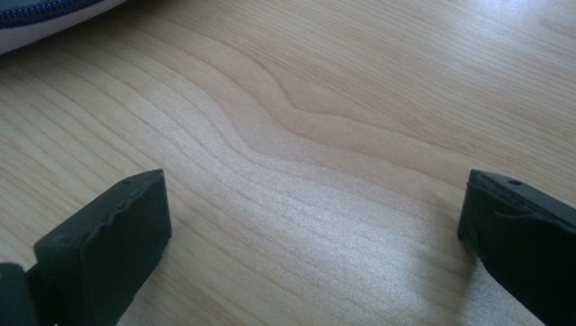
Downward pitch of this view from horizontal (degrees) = 64
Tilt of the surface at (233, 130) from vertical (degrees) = 90
